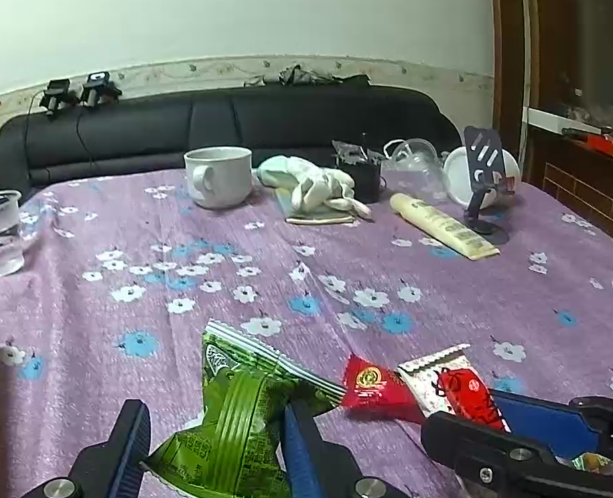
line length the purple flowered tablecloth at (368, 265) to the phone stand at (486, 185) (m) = 0.210
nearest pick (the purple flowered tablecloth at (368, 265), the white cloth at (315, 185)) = purple flowered tablecloth
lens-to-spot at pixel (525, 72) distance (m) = 1.444
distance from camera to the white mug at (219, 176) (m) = 0.478
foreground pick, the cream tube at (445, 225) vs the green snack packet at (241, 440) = green snack packet
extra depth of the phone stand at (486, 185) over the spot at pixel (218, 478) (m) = 0.367
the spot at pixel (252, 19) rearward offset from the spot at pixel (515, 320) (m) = 1.194
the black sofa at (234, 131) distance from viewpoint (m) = 1.413
